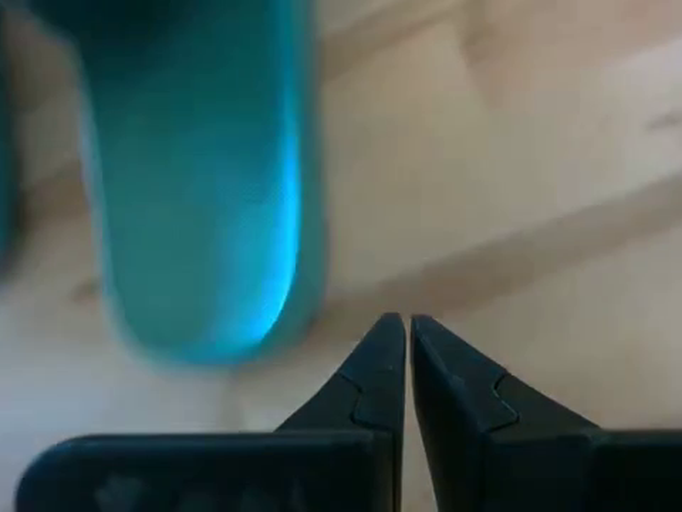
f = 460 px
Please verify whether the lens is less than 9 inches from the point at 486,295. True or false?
true
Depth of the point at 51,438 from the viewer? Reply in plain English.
Measured from the camera, the point at 51,438 is 8.4 inches away.
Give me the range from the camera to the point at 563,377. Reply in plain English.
From the viewpoint of this photo, the point at 563,377 is 5.8 inches away.
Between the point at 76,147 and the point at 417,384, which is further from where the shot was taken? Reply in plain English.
Measured from the camera, the farther of the point at 417,384 and the point at 76,147 is the point at 76,147.
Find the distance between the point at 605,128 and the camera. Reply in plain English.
Relative to the camera, the point at 605,128 sits at a depth of 5.8 inches.
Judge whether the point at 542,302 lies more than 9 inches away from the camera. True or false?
false
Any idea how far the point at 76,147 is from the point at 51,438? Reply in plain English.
The estimated distance from the point at 51,438 to the point at 76,147 is 5.2 inches.
